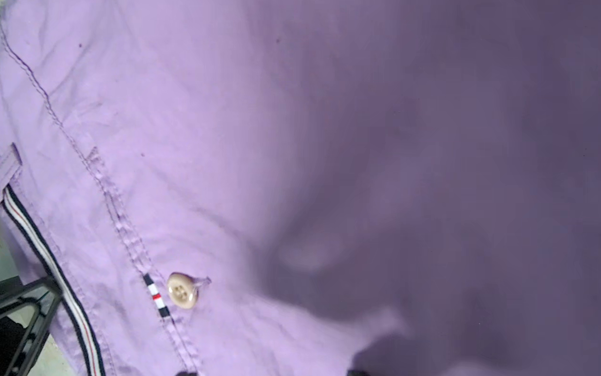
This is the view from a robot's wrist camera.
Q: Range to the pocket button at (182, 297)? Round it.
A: Measured from the camera, the pocket button at (182, 297) is 5 in away.
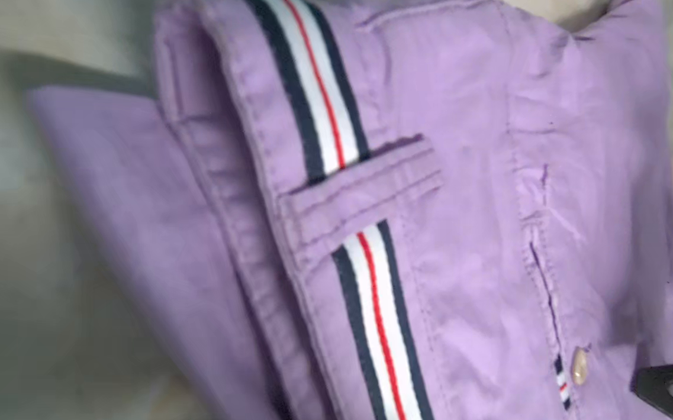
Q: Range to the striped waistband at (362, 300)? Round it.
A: Measured from the camera, the striped waistband at (362, 300) is 3 in away.
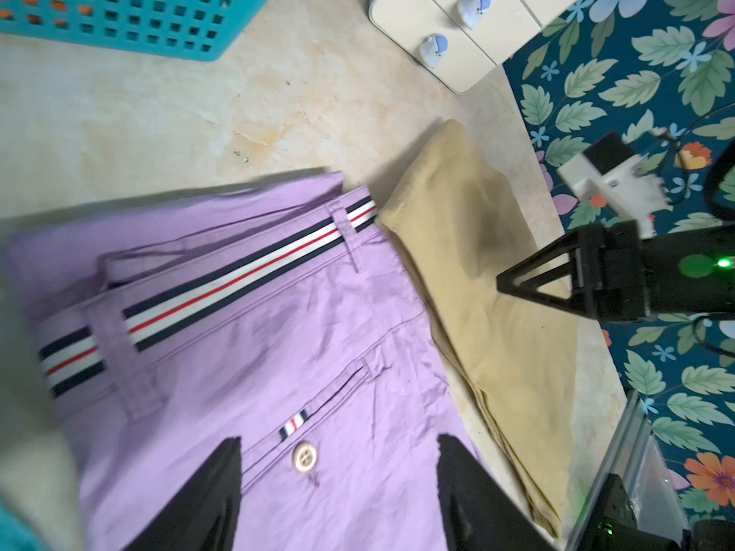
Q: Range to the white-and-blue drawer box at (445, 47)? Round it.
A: Measured from the camera, the white-and-blue drawer box at (445, 47) is 15 in away.
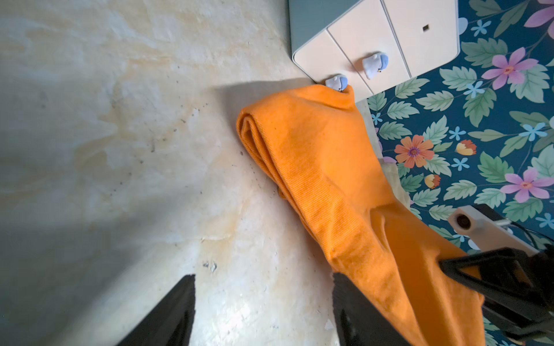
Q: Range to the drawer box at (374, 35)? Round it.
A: Measured from the camera, the drawer box at (374, 35) is 9 in away.
